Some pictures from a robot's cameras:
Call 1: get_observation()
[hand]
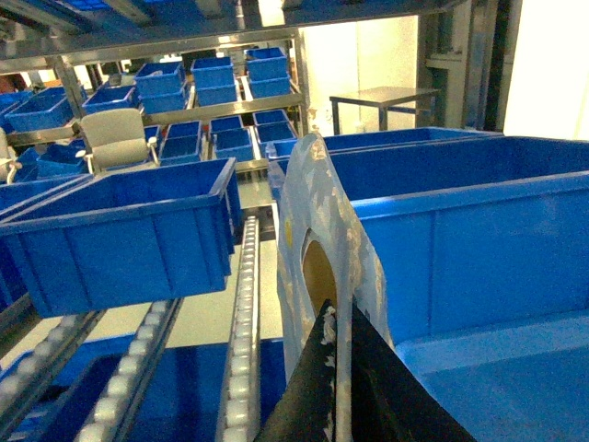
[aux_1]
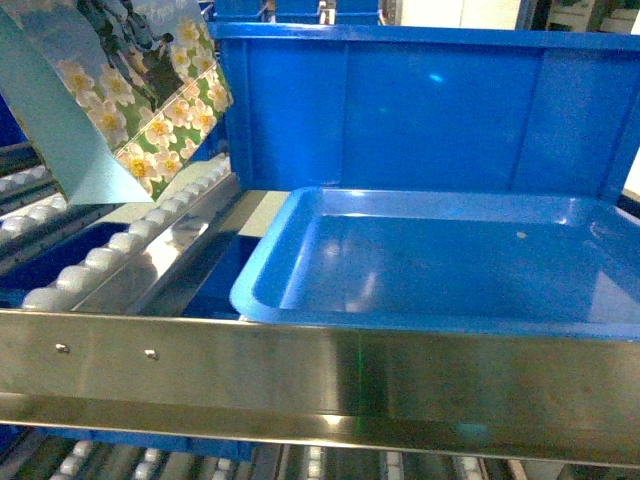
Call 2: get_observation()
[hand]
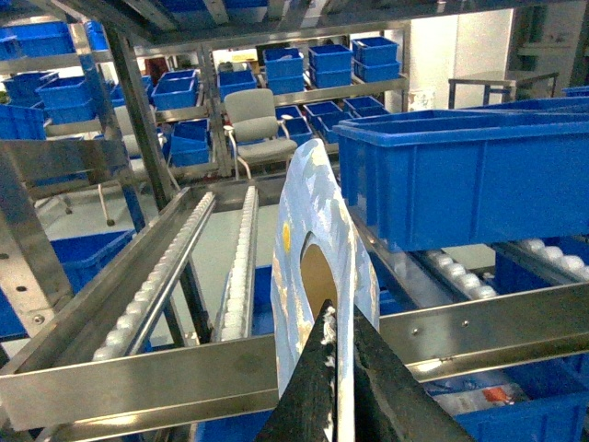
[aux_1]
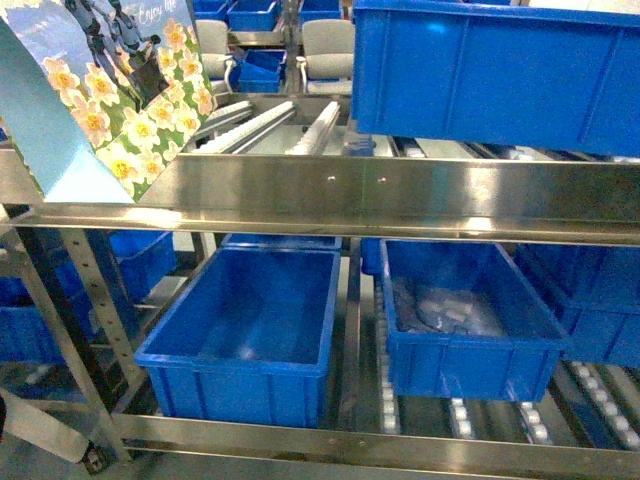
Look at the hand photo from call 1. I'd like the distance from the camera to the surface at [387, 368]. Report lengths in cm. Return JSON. {"result_cm": 7.0}
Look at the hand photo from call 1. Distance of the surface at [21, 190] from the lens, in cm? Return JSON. {"result_cm": 94.6}
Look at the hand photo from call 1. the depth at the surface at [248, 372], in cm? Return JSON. {"result_cm": 43.0}
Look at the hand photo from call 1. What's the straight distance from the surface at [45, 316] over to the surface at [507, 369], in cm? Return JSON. {"result_cm": 66.4}
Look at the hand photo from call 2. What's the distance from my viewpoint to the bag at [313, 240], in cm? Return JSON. {"result_cm": 12.5}
